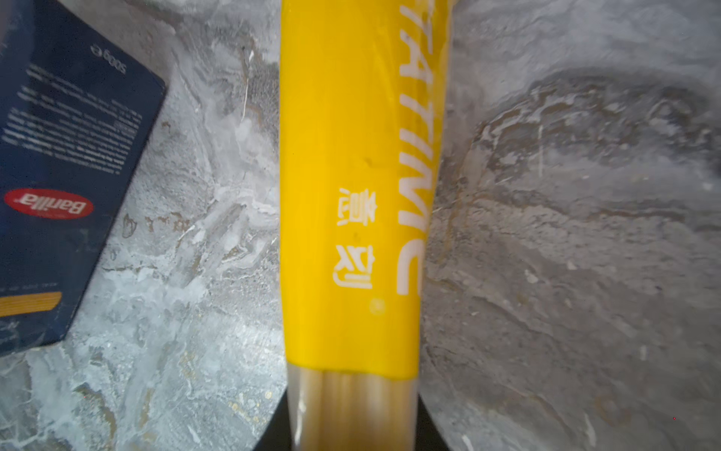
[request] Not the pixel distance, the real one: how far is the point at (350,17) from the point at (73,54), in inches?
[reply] 6 in
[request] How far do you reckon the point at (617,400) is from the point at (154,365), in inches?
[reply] 10 in
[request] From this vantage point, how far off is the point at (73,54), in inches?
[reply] 5 in
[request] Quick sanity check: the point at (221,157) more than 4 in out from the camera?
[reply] yep
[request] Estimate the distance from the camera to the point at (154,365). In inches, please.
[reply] 7 in
